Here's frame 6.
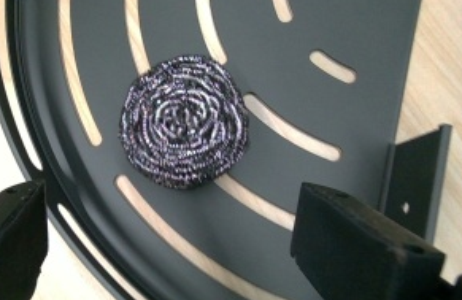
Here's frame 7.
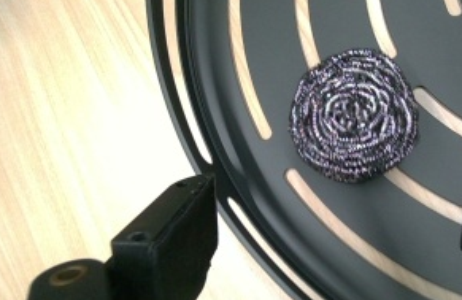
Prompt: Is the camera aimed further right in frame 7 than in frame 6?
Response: no

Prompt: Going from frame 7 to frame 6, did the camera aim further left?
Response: no

